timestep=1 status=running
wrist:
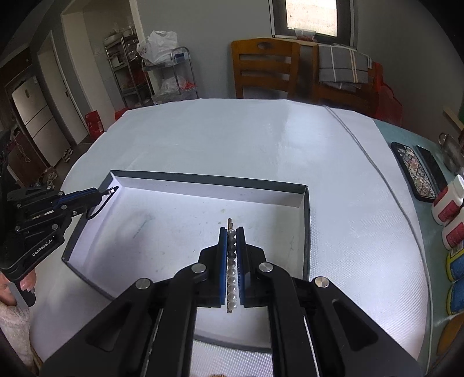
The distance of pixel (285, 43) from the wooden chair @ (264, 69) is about 8.5 inches.
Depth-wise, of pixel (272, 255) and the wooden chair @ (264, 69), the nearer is pixel (272, 255).
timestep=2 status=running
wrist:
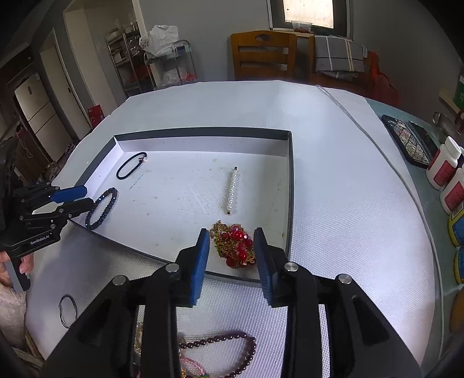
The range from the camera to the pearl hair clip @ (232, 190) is 7.6 inches.
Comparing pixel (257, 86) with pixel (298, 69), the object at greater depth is pixel (298, 69).
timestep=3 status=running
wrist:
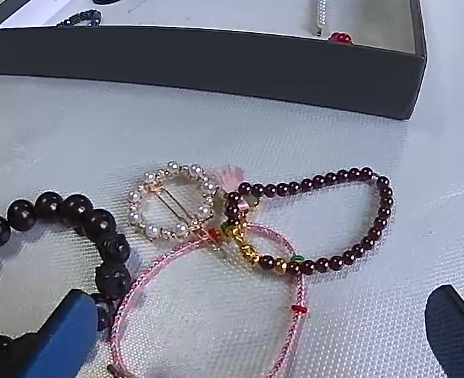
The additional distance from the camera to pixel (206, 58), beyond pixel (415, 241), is 2.0 inches.
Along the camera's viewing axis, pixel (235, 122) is 8.3 inches out.
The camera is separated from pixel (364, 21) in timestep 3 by 10.4 inches.
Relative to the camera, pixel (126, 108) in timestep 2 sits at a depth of 18.6 inches.
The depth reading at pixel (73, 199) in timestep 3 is 6.8 inches.
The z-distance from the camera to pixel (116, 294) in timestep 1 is 6.3 inches.
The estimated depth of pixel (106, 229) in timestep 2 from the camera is 7.4 inches.
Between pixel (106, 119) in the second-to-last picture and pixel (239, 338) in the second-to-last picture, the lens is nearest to pixel (239, 338) in the second-to-last picture.
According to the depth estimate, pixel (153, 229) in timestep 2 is 7.1 inches from the camera.
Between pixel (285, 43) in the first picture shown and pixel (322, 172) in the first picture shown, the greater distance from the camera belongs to pixel (285, 43) in the first picture shown.
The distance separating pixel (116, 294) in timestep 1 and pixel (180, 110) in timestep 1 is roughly 17.6 inches.
